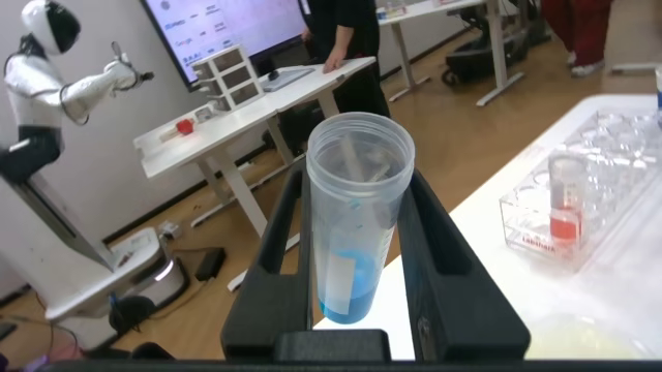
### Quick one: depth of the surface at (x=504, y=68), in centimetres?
Maybe 238.7 cm.

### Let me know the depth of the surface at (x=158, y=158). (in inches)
Roughly 57.8 in from the viewpoint.

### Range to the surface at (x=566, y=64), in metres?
Approximately 2.486 m.

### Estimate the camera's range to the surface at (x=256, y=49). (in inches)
Estimated at 105.1 in.

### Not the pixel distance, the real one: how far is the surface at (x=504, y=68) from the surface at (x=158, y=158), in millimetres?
Approximately 2336 mm.

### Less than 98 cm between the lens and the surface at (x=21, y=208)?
No.

